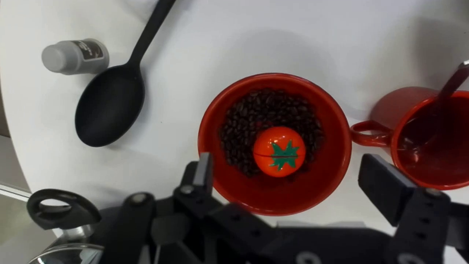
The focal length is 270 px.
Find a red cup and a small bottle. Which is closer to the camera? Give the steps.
Red cup: at (410, 106), depth: about 23.9 cm
Small bottle: at (84, 55), depth: about 31.5 cm
Depths: 23.9 < 31.5
Closer to the camera: red cup
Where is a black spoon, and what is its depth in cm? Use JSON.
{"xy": [110, 104], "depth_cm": 34.3}
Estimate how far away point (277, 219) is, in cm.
38.3
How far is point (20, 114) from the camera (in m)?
0.408
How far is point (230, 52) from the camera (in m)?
0.325
